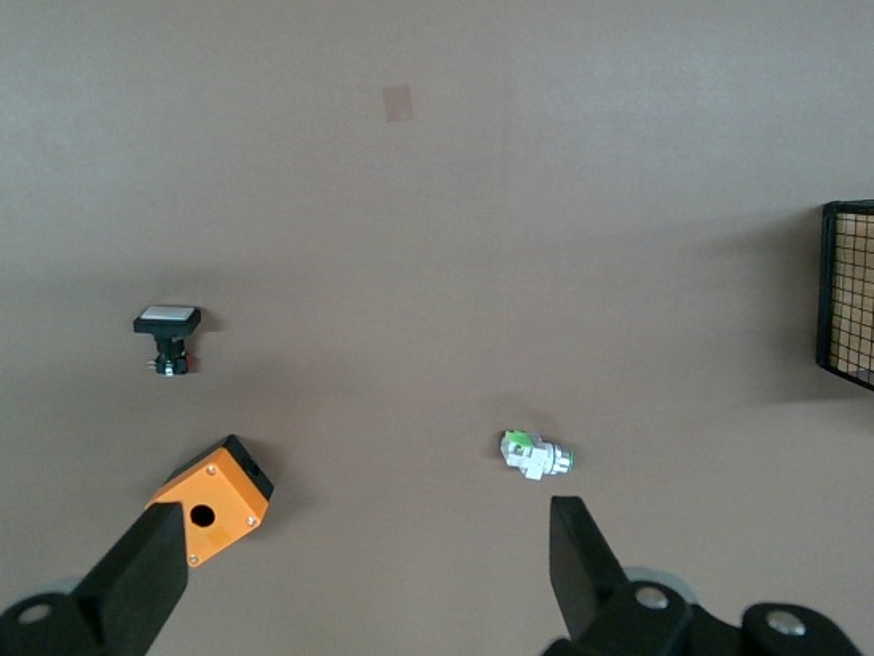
Which direction must the orange box seen at (211, 498) be moved, horizontally, to be centred in the photograph?
right

right or left: where does the green cap seen at (536, 454) have to go to get to the black-and-white button?
left

Which way does the green cap seen at (536, 454) have to go in the picture to reach the black-and-white button? Up or down?
up

Which way does the orange box seen at (211, 498) have to go in the picture to reach the black-and-white button? Up or down?
up

